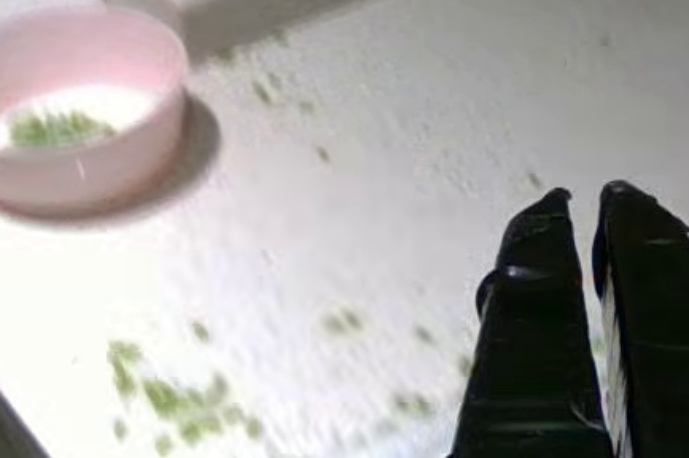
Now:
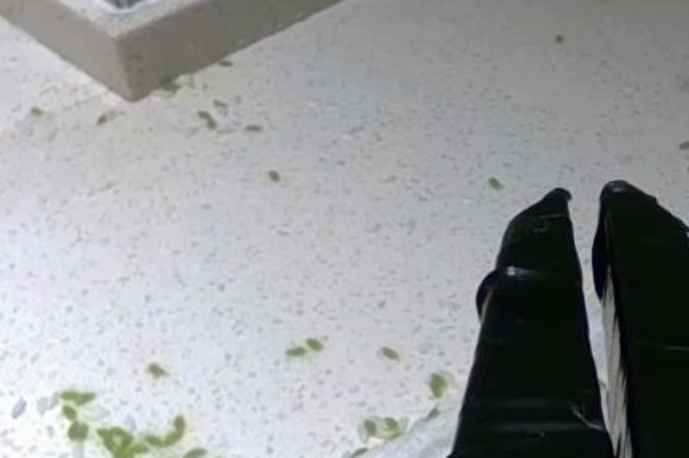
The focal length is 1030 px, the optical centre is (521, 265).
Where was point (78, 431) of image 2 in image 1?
[124, 383]
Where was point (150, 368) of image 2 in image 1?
[195, 328]
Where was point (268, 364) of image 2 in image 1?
[307, 335]
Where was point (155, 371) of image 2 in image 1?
[199, 331]
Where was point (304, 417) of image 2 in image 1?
[339, 387]
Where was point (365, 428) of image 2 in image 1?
[395, 403]
